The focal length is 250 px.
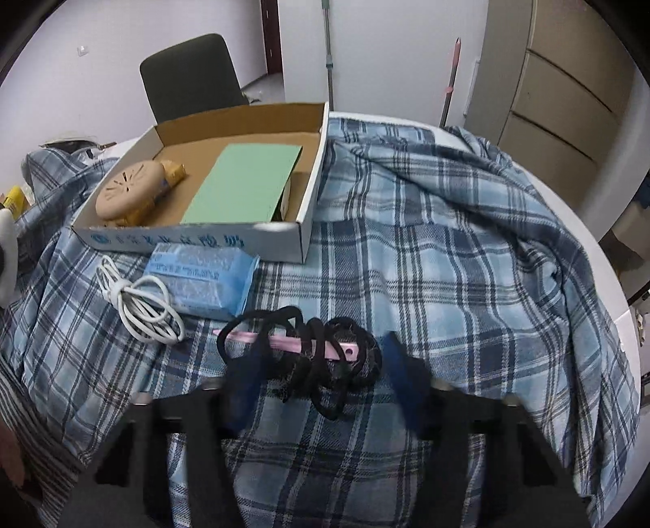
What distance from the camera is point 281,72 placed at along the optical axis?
2.95 meters

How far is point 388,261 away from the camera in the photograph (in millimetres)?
167

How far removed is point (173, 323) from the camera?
0.14 m

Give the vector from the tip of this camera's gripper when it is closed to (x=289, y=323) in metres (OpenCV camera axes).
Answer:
(-0.021, -0.007, 0.009)

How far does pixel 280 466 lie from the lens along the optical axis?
100 mm

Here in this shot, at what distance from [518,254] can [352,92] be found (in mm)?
1236

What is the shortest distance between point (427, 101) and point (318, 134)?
43.97 inches

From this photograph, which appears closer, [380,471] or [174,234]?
[380,471]

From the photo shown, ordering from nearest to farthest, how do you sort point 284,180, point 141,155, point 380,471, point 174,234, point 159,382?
point 380,471 < point 159,382 < point 174,234 < point 284,180 < point 141,155

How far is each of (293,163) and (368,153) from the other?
97 millimetres

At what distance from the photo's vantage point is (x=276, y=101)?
2.24m

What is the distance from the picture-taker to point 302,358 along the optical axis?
0.12 m

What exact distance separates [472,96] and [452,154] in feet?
3.73

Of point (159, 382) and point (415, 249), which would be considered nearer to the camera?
point (159, 382)

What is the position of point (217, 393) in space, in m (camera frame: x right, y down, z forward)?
(-0.036, 0.042, 0.072)

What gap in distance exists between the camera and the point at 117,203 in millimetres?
158

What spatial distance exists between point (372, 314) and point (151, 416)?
0.12 meters

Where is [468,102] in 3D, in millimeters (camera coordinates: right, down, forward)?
(733, -852, 890)

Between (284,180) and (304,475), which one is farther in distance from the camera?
(284,180)

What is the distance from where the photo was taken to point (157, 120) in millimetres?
775

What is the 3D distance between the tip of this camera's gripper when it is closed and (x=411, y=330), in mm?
54

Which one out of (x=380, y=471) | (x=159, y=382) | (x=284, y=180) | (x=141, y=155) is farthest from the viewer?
(x=141, y=155)

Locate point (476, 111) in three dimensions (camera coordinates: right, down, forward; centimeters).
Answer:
(70.3, -73.6, 81.1)

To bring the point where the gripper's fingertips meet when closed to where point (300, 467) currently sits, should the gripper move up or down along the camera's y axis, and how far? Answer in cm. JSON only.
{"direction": "down", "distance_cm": 6.6}

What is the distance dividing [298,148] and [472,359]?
0.20 m

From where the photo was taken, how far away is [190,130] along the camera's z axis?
0.26 m

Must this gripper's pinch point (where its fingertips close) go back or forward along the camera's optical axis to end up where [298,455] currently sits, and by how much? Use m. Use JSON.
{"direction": "back", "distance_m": 0.025}
